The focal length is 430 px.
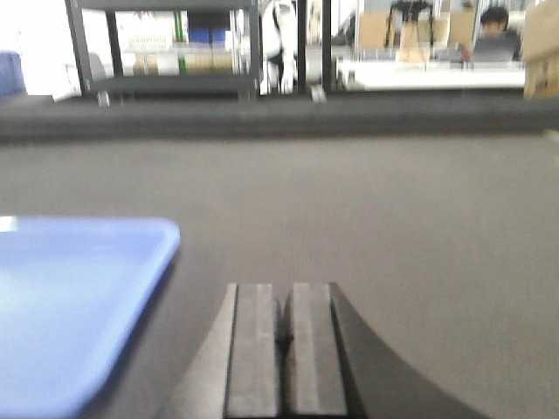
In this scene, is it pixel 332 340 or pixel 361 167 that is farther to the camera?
pixel 361 167

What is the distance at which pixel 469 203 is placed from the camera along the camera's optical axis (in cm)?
59.8

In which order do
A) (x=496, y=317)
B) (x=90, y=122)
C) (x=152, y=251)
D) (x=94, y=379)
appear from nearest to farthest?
(x=94, y=379) → (x=496, y=317) → (x=152, y=251) → (x=90, y=122)

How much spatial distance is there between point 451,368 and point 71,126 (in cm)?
90.2

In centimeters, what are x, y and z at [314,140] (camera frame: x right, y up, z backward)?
(7.5, 11.8, -92.4)

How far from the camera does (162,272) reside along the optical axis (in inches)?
17.49

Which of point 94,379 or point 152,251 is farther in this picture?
point 152,251

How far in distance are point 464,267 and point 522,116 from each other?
2.130 feet

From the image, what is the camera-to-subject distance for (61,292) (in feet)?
1.338

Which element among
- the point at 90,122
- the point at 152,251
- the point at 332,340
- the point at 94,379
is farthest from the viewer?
the point at 90,122

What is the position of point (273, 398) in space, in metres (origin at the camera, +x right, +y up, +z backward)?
(-0.001, -0.035, -0.075)

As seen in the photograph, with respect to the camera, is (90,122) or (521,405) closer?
(521,405)

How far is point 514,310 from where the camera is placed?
375 millimetres

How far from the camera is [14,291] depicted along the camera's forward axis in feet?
1.353

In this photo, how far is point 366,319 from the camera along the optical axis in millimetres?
370

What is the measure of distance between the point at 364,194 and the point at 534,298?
289 millimetres

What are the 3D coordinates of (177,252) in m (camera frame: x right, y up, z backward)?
(-0.113, -0.065, -0.485)

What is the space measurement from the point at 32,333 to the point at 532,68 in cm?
118.0

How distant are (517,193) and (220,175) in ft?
1.496

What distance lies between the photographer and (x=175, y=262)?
466mm

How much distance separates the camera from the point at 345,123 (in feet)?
3.124

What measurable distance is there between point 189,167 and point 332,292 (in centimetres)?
70.3

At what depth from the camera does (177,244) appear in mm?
503
